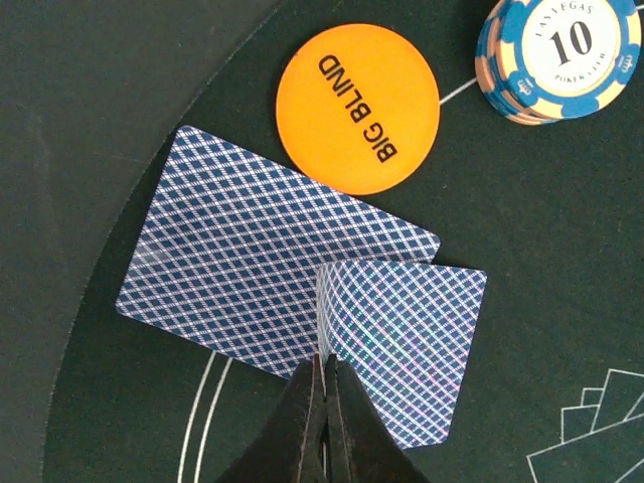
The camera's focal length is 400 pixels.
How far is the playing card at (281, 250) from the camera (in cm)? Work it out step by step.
Real size ≈ 6.0 cm
Endpoints: (238, 358), (311, 180)
Size in pixels = √((311 - 238)² + (358 - 180)²) = 192 px
Distance from the camera = focal length · real size / size in pixels = 400 · 6.0 / 192 = 12.5 cm
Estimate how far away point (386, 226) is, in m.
0.119
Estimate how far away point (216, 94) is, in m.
0.115
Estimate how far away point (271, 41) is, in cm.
11.4
